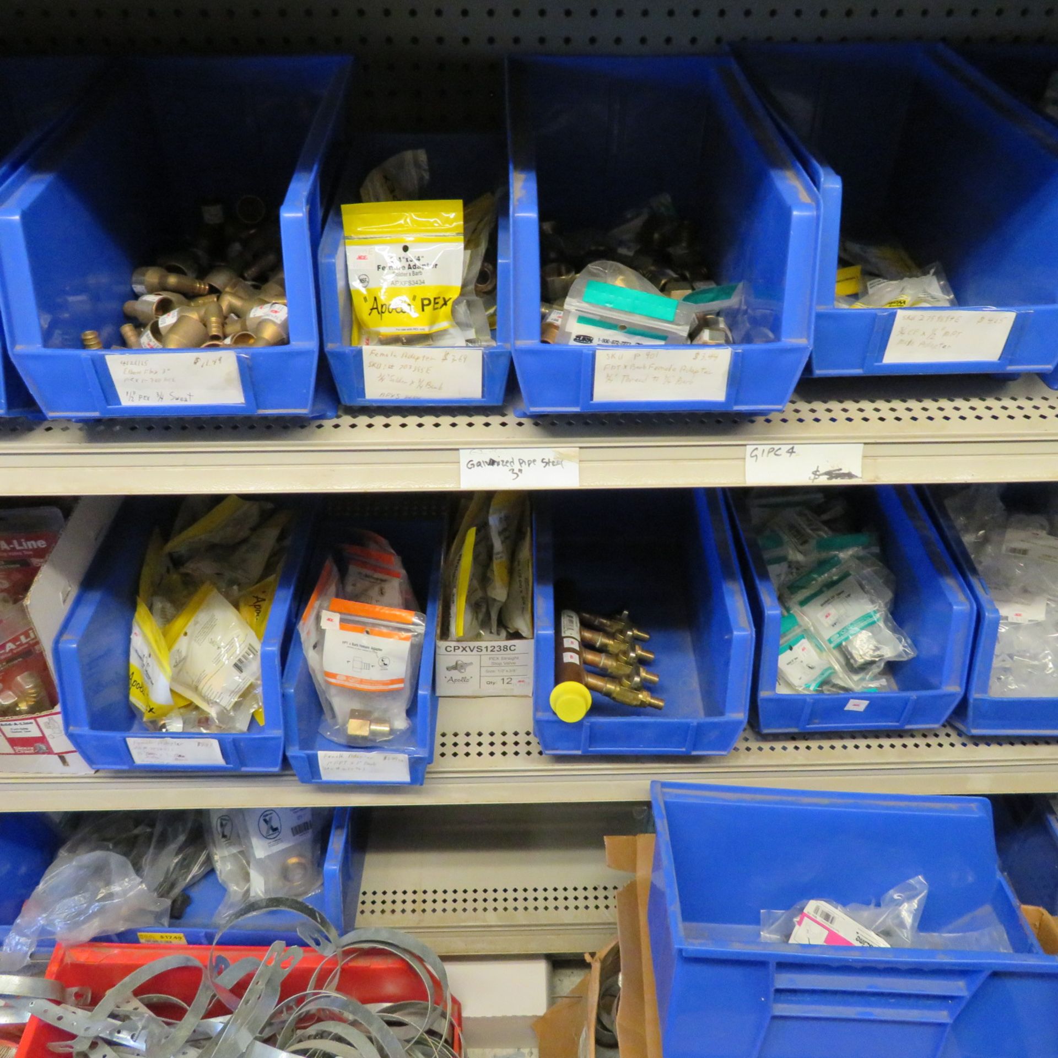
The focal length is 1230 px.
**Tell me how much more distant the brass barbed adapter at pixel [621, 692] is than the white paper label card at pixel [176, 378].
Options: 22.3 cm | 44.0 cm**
22.3 cm

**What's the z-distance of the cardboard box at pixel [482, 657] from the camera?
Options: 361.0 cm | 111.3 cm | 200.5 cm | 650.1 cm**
111.3 cm

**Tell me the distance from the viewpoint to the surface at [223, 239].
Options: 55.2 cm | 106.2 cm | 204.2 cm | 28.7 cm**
106.2 cm

